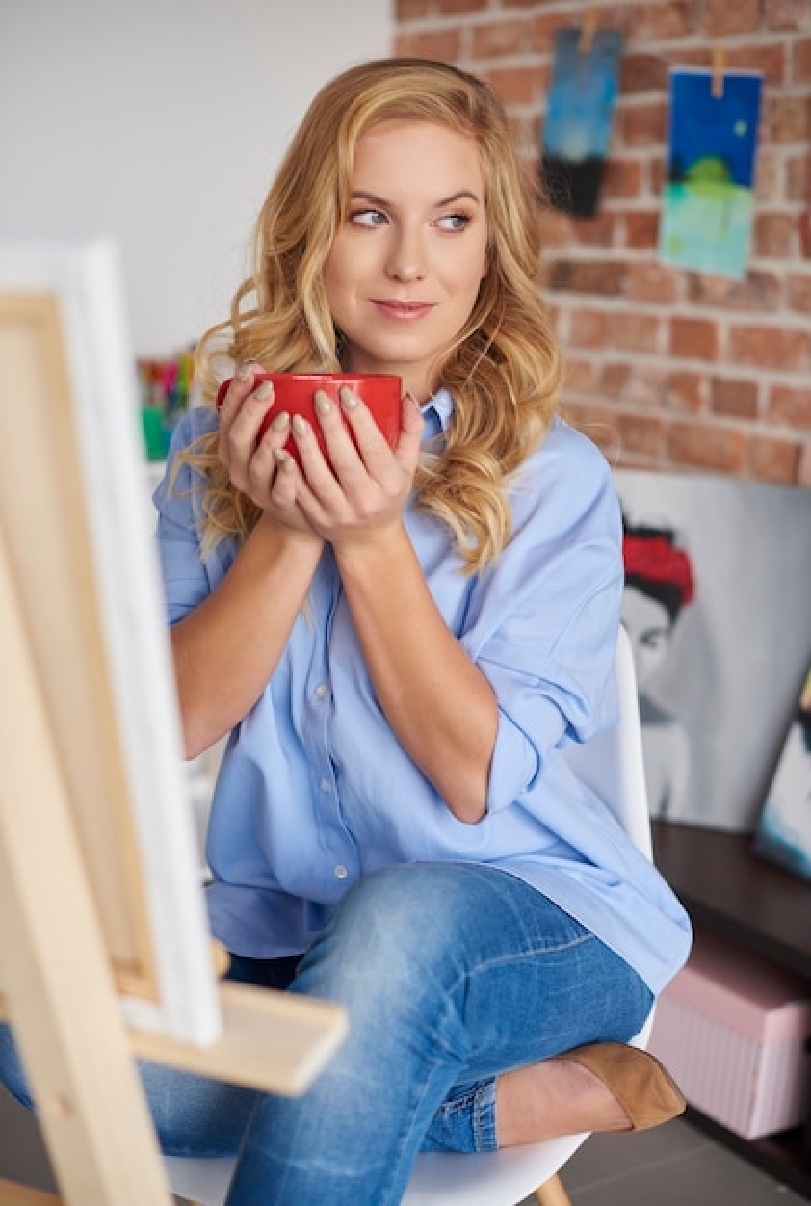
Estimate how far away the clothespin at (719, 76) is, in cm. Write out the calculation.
Endpoints: (719, 47), (717, 98)
Actual size: about 7.5 cm
Size in the image = sqrt((719 - 717)^2 + (98 - 47)^2) = 51 px
Focal length: about 1610 px
Depth = focal length * actual size / size in the image = 1610 * 7.5 / 51 = 236.8 cm
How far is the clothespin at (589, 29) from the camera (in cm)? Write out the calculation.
Endpoints: (593, 6), (583, 53)
Actual size: about 7.8 cm
Size in the image = sqrt((593 - 583)^2 + (53 - 6)^2) = 48 px
Depth = focal length * actual size / size in the image = 1610 * 7.8 / 48 = 261.6 cm
